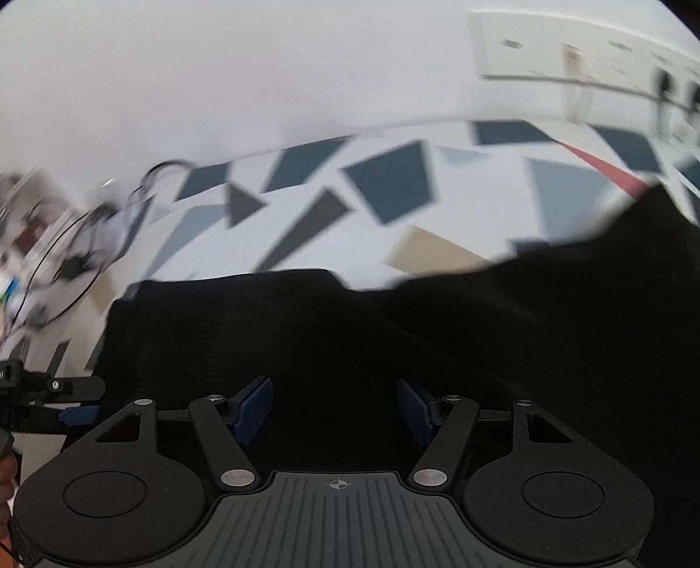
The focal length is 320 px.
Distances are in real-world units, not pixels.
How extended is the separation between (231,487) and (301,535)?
19 millimetres

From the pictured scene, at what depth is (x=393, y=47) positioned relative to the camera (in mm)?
309

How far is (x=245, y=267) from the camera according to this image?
1.054 ft

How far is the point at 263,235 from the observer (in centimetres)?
34.3

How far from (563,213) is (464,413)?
25.4cm

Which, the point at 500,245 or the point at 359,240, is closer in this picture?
the point at 500,245

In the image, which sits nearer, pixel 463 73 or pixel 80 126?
pixel 463 73

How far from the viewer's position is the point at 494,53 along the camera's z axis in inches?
11.06

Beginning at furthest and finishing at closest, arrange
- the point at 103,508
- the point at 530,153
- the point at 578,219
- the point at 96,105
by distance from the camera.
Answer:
the point at 96,105 → the point at 530,153 → the point at 578,219 → the point at 103,508

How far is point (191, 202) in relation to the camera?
0.46 meters

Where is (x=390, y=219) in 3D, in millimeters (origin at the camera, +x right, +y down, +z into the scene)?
(51, -80, 295)

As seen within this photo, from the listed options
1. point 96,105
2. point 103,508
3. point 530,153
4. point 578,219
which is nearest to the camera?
point 103,508

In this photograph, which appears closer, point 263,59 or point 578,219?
point 578,219

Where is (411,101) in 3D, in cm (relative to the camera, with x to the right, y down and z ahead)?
(10.0, -26.9, 36.6)

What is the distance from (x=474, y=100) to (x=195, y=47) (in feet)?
1.30

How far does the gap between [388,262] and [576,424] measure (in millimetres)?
187

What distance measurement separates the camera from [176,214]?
0.46m

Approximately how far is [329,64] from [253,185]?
0.643ft

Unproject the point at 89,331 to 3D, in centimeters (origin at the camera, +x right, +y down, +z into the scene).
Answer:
(-34.3, 3.6, 36.8)

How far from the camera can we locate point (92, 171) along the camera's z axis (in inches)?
20.85

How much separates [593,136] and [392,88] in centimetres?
27.5

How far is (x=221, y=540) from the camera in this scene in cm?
4.2

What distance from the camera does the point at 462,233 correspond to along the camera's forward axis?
10.19 inches
